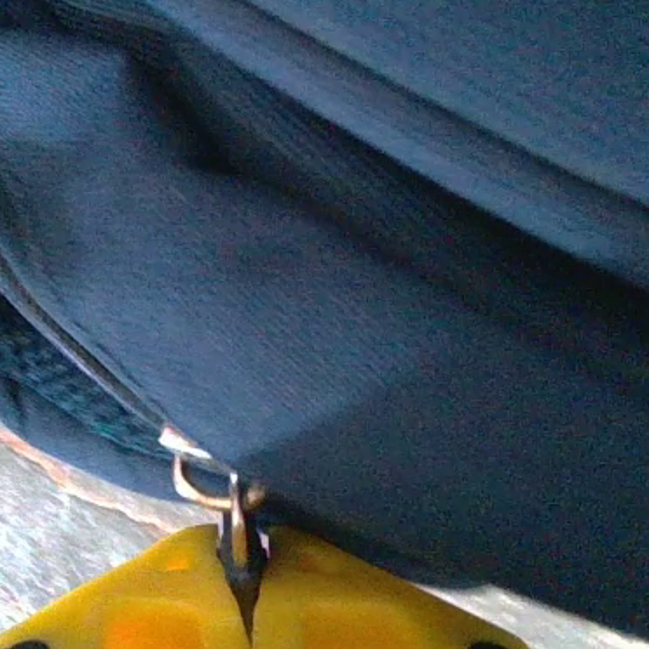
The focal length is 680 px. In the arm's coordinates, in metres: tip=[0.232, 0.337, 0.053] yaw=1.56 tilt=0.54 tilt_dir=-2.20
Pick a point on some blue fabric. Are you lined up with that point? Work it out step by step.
Blue fabric: at (431, 224)
Going straight down, the gripper lands at: (347, 473)
Gap right in the picture ≈ 0.021 m
Gap up in the picture ≈ 0.047 m
Picture right, in the arm's axes = (cos(yaw), sin(yaw)) = (cos(1.56), sin(1.56)) = (0.011, 1.000)
Picture up, in the arm's axes = (-sin(yaw), cos(yaw)) = (-1.000, 0.011)
Move = gap right × picture right + gap up × picture up = 0.021 × (0.011, 1.000) + 0.047 × (-1.000, 0.011) = (-0.047, 0.022) m
New position = tip + move = (0.232, 0.337) + (-0.047, 0.022) = (0.185, 0.359) m
Distance to move = √((-0.047)² + 0.022²) = 0.052 m
Lined up (within 0.02 m)? 0.052 ≥ 0.02, so no
